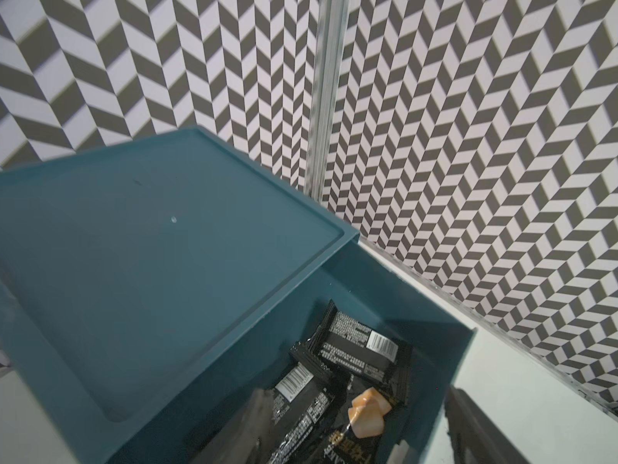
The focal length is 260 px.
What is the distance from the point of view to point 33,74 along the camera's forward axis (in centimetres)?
24.3

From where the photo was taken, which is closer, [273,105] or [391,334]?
[391,334]

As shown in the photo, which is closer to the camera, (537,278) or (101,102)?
(101,102)

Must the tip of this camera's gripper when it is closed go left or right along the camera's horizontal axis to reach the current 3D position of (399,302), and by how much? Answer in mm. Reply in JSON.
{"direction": "right", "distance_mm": 69}

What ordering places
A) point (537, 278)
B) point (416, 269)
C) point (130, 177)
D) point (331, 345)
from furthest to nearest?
point (416, 269) > point (537, 278) > point (130, 177) > point (331, 345)

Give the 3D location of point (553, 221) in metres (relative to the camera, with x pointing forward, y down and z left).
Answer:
(0.350, -0.016, -0.370)

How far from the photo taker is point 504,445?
0.184ft

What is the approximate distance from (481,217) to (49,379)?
1.683ft

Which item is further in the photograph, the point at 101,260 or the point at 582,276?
the point at 582,276

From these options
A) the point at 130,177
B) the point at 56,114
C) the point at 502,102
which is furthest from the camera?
the point at 502,102

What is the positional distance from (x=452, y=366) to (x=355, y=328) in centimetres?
7.9

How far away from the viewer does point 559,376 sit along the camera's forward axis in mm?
416

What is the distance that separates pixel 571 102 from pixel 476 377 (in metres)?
0.382

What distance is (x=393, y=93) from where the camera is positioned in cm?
44.0

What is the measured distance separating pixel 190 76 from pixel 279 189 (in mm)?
190

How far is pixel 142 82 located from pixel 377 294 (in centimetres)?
31.2

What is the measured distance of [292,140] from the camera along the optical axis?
0.515 m

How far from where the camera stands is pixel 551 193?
33.8 centimetres

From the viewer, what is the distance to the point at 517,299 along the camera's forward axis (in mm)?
433

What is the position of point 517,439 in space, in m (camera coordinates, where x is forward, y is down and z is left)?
(0.318, 0.273, -0.293)

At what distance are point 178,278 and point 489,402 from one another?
44.5 cm

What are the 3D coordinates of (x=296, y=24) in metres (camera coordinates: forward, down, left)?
(0.398, -0.282, 0.015)

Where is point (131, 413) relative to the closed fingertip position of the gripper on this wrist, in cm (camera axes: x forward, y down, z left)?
(3.0, 2.0, 9.0)

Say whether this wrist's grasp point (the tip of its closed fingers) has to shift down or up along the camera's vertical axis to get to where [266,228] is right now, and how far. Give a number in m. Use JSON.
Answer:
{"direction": "up", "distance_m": 0.056}

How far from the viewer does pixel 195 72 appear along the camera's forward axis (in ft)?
1.087

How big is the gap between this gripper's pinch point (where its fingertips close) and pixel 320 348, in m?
0.117

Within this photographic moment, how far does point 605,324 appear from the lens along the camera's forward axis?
353 mm
